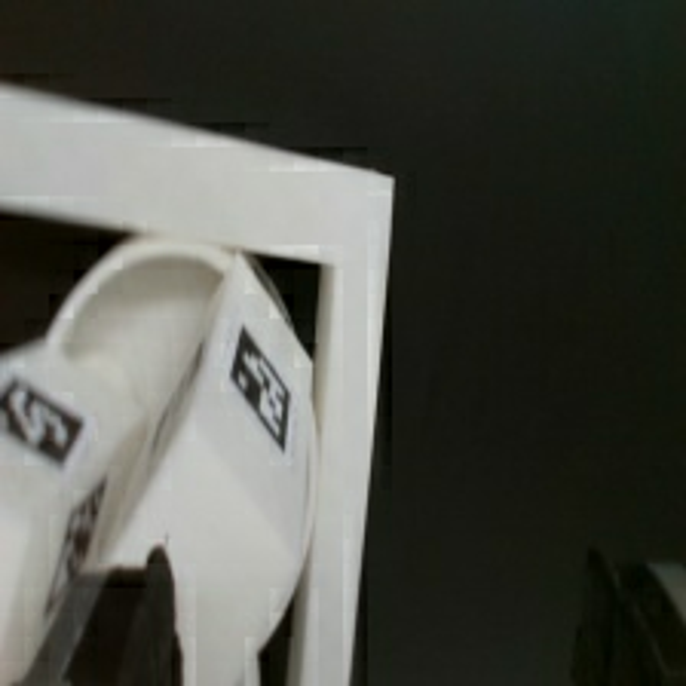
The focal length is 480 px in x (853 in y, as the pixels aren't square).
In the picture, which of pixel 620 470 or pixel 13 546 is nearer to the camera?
pixel 13 546

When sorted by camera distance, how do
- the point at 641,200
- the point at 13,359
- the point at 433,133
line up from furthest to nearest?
1. the point at 641,200
2. the point at 433,133
3. the point at 13,359

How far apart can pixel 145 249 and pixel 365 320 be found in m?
0.078

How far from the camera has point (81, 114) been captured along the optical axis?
0.152 meters

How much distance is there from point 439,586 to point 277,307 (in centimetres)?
12.3

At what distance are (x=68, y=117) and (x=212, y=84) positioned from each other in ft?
0.170

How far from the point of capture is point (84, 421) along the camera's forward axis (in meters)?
0.143

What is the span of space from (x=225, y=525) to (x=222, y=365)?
1.02 inches

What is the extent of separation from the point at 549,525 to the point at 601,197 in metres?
0.096

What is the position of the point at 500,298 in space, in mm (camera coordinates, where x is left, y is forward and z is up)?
(-71, 226, 10)

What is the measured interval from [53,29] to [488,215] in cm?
17.7

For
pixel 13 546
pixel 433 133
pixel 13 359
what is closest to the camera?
pixel 13 546

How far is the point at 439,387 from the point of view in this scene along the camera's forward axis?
0.226 m

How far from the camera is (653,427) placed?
0.258 metres

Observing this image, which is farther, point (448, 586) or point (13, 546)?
point (448, 586)

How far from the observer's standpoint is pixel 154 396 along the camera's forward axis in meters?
0.187

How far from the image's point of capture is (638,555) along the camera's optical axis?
269 mm

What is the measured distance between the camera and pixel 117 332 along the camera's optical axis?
7.16 inches

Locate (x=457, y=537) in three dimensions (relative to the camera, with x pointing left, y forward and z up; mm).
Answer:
(-54, 239, -56)

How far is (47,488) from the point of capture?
0.119 metres

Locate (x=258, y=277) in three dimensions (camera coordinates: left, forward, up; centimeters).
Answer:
(3.3, 17.6, 1.2)

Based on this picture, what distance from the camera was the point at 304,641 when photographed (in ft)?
0.646

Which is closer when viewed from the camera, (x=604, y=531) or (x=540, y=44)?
(x=540, y=44)
